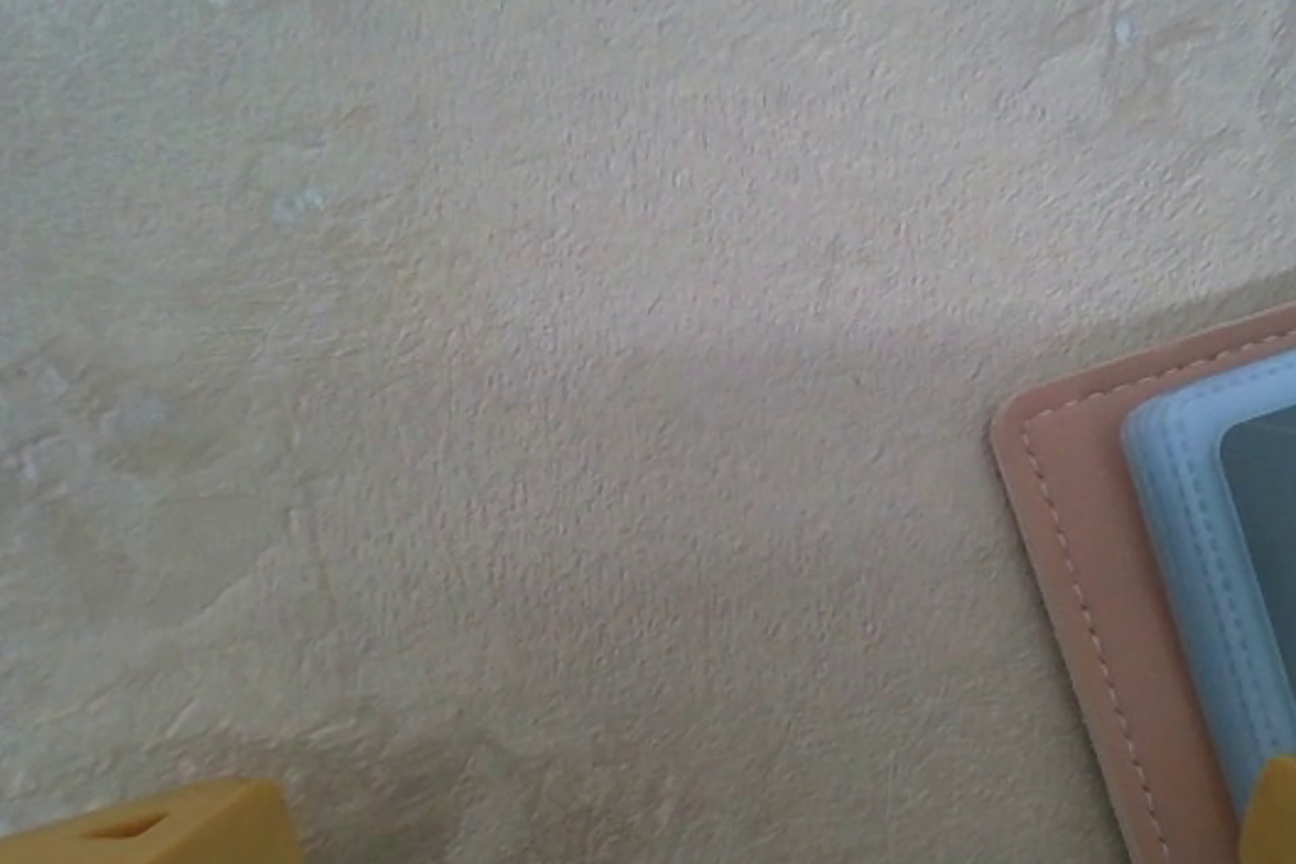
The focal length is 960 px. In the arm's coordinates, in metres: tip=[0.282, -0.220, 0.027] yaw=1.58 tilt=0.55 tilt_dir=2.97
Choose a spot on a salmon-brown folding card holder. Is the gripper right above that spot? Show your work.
Salmon-brown folding card holder: at (1059, 433)
Spot straight below the gripper: (747, 778)
Offset right in the picture ≈ 0.035 m
Offset up in the picture ≈ 0.039 m
Picture right, in the arm's axes = (cos(yaw), sin(yaw)) = (cos(1.58), sin(1.58)) = (-0.009, 1.000)
Picture up, in the arm's axes = (-sin(yaw), cos(yaw)) = (-1.000, -0.009)
Move = offset right * picture right + offset up * picture up = 0.035 * (-0.009, 1.000) + 0.039 * (-1.000, -0.009) = (-0.039, 0.035) m
New position = tip + move = (0.282, -0.220) + (-0.039, 0.035) = (0.243, -0.185) m
Length of the move = sqrt((-0.039)^2 + 0.035^2) = 0.052 m
Lined up (within 0.02 m)? 0.052 >= 0.02, so no
